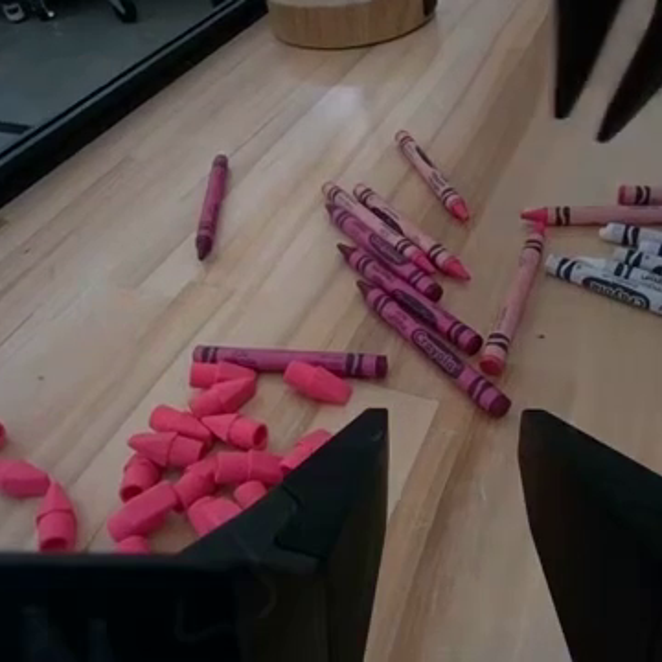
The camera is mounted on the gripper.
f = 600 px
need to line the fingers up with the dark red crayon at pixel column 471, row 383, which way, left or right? Right!
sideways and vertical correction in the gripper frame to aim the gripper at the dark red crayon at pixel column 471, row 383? Right: 0.014 m, then down: 0.036 m
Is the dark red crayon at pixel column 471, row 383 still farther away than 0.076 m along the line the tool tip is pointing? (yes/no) yes
